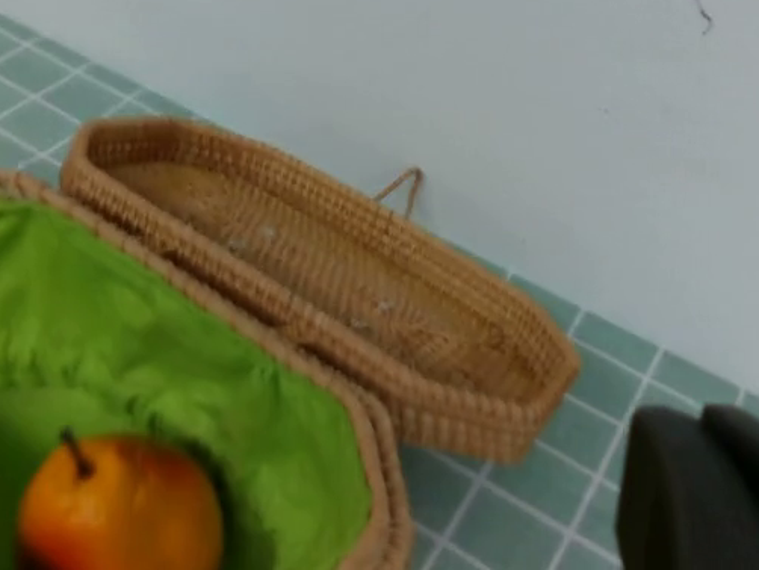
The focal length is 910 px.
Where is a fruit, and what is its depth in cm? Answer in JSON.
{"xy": [112, 502], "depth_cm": 30.5}
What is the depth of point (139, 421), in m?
0.39
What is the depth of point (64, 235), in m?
0.36
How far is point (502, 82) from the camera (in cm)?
45.6
